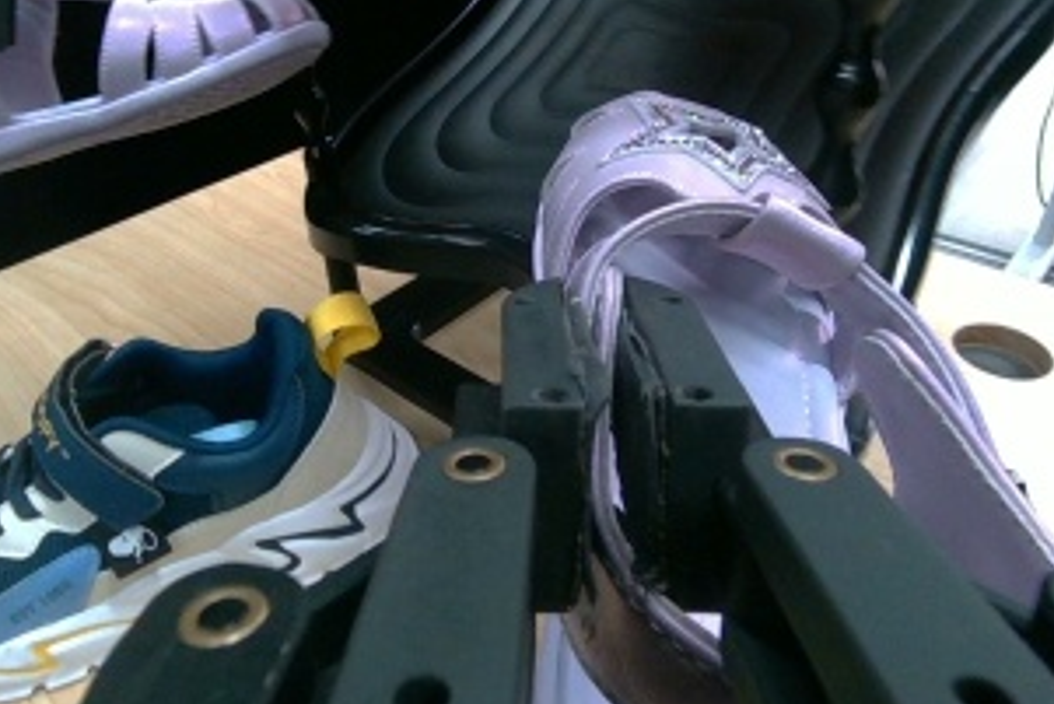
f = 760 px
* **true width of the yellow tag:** 27 mm
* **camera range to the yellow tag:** 291 mm
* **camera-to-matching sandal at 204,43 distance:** 284 mm
